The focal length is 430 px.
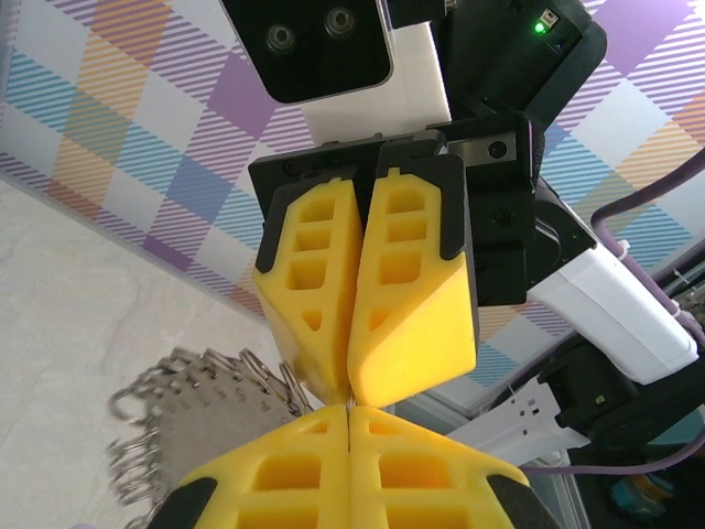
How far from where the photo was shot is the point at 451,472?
2.59 inches

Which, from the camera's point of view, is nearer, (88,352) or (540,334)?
(88,352)

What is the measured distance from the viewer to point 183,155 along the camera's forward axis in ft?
2.205

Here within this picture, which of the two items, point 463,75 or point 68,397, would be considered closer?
point 463,75

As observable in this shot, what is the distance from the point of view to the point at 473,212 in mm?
153

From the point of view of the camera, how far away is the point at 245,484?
0.063 m

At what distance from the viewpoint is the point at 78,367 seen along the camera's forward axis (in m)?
0.522

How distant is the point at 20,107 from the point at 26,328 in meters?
0.366

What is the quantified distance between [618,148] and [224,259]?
639 mm

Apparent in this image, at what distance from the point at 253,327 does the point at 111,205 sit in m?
0.321

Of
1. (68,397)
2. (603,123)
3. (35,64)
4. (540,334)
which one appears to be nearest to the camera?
(68,397)

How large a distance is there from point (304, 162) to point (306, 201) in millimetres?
28

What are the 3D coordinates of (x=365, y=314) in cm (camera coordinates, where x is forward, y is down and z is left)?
(9.7, 1.1, -0.4)

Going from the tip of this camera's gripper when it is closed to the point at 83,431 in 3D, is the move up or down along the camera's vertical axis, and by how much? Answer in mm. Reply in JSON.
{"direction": "down", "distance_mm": 149}

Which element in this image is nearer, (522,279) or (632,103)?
(522,279)

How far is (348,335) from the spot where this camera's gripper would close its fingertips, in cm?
2.1

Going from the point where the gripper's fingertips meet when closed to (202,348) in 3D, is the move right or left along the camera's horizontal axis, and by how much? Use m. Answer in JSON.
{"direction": "left", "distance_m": 0.215}

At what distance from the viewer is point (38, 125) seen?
66.9 cm

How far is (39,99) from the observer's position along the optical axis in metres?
0.647

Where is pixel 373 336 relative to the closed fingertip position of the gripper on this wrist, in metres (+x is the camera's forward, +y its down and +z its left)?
(0.000, -0.020, -0.005)

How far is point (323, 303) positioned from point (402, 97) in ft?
0.266

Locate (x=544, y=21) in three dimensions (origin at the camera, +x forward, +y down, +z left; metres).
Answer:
(0.181, -0.103, -0.084)

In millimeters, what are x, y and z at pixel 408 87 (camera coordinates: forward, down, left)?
(141, -58, -20)

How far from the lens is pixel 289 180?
0.154 meters

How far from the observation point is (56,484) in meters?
0.432

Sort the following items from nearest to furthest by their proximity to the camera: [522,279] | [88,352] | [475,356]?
[475,356] < [522,279] < [88,352]

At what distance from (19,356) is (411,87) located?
21.87 inches
